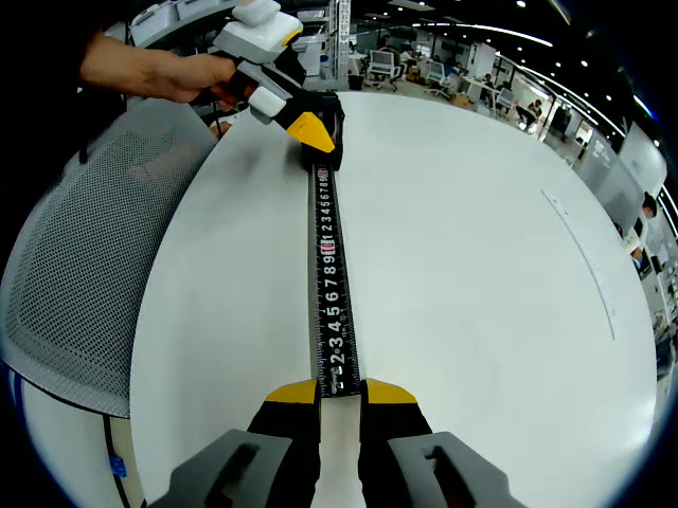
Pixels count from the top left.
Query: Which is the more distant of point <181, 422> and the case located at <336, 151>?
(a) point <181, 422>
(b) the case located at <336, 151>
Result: b
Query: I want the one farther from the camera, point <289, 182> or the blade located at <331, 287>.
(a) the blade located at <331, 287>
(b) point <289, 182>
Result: b
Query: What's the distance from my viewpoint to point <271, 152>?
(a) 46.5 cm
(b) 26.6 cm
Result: b
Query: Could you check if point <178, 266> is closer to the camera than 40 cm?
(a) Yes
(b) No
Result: a
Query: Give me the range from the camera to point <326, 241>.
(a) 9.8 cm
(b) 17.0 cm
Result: b
